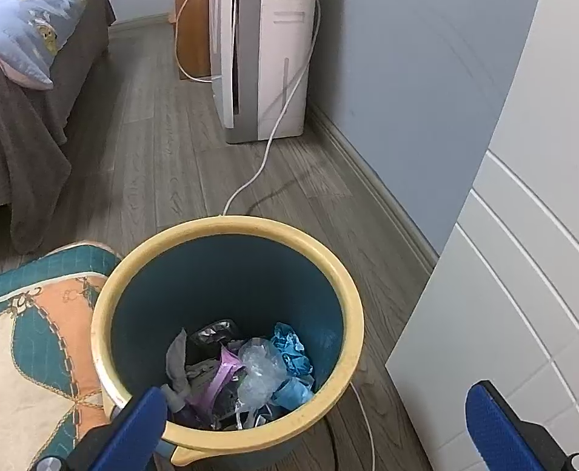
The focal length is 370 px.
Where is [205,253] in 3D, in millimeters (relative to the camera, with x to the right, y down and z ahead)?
(-99, 20, 432)

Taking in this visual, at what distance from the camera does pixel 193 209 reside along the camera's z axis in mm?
860

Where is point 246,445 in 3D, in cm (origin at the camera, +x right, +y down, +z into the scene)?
(-3.5, 15.5, 24.5)

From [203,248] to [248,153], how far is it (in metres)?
0.67

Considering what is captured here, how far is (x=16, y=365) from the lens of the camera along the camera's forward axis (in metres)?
0.30

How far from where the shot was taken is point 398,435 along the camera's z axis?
0.49 m

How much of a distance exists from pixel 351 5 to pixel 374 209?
0.52 metres

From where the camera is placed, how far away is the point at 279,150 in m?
1.06

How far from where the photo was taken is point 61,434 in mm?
253

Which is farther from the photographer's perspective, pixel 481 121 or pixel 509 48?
pixel 481 121

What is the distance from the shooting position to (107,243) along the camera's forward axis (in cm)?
77.1

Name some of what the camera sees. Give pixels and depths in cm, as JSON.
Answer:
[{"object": "trash bin", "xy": [227, 227], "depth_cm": 42.5}, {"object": "floor", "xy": [176, 155], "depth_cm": 103.5}, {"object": "white appliance", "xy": [270, 40], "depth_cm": 89.1}]

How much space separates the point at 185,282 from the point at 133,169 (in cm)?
68.0

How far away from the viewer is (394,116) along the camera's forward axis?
0.73 meters

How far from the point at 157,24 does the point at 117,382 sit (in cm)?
315.1

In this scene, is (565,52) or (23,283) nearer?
(565,52)

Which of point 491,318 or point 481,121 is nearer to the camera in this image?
point 491,318

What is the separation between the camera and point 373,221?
849mm
